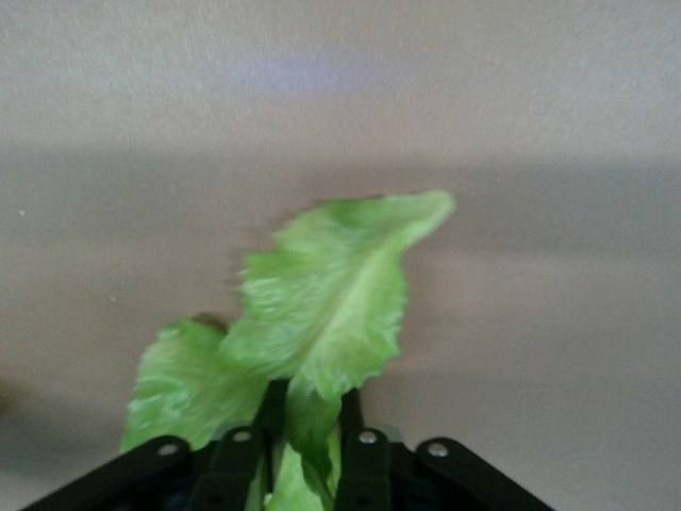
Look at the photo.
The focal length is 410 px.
How far is the spot at pixel [389, 382] from me, looking through this camera? (Unit: centimeters) Leave out the unit.
15.5
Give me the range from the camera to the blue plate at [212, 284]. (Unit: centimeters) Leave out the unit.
not in the image
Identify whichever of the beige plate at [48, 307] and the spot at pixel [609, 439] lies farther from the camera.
beige plate not visible
Taking depth into account, what's the distance between the spot at pixel [468, 299] and the spot at pixel [375, 345]? (Unit: centimeters) Leave out the unit.
3.7
Locate any lettuce and estimate the distance from the camera (centimeters).
[330, 298], 13.3 cm
